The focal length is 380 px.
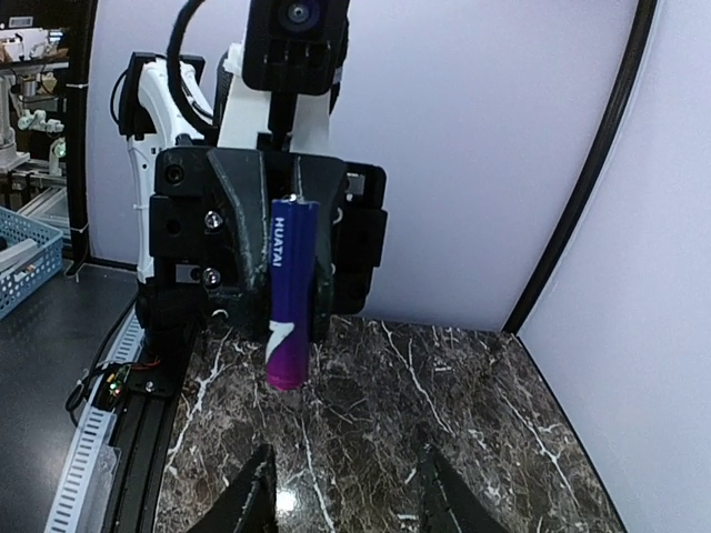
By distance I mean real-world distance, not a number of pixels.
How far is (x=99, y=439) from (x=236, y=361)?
252 mm

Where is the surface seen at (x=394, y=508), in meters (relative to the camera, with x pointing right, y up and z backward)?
(0.065, -0.315, -0.427)

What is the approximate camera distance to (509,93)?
61.2 centimetres

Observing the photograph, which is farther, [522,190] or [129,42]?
[522,190]

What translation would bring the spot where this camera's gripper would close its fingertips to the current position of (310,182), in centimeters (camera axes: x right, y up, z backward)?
(-1.2, 8.0, -3.2)

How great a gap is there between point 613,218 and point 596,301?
0.575 feet

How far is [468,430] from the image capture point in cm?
57.0

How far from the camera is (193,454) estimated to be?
422mm

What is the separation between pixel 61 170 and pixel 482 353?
1.20 meters

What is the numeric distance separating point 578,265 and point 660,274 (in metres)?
0.22

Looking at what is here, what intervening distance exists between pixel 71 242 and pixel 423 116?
0.73 metres

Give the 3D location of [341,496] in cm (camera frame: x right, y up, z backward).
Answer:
(-0.4, -29.3, -42.7)

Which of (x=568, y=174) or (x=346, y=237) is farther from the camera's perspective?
(x=568, y=174)

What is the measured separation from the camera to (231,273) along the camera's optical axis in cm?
13.1

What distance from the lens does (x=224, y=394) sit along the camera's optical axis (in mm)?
520

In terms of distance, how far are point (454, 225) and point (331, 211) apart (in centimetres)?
67.6

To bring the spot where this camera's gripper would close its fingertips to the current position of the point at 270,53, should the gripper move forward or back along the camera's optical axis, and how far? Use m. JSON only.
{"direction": "forward", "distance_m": 0.031}

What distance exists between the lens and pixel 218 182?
4.52 inches

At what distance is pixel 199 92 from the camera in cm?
35.9

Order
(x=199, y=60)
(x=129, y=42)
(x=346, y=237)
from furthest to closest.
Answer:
(x=129, y=42) → (x=199, y=60) → (x=346, y=237)

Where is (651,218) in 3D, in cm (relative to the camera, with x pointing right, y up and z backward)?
(57.0, 9.2, -54.5)

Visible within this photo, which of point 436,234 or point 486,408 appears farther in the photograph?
point 436,234

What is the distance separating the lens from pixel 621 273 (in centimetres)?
60.5

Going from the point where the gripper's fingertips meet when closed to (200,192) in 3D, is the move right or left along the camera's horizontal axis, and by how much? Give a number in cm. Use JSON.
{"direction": "left", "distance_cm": 5.7}

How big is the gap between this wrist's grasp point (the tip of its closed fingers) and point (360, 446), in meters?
0.46

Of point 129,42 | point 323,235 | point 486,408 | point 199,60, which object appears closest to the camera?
point 323,235

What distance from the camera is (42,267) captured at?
55.9 cm
